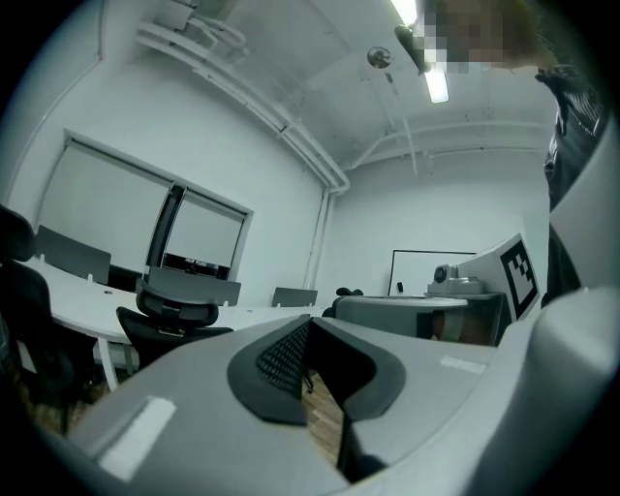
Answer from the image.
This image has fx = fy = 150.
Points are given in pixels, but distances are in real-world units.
Straight-line distance, the point at [209, 283] to the point at [197, 233]? No need to be exact. Say it as you would aloud.
Answer:
Fifty-three centimetres.
At what distance from the camera does the point at [394, 213] appear? No need to be exact. Say it as you would aloud.
Answer:
One hundred ninety-seven centimetres.
How far back from the lens is the point at [209, 283]? No need to be exact. Say it as you would aloud.
Answer:
One hundred thirteen centimetres.
depth from camera for the point at [380, 209]
No need to be exact. Say it as you would aloud.
Answer:
Two hundred thirteen centimetres.
Give the depth of the point at [387, 291] relative to the camera. No need to be exact. Say it as you would aloud.
Answer:
One hundred seventy-five centimetres.
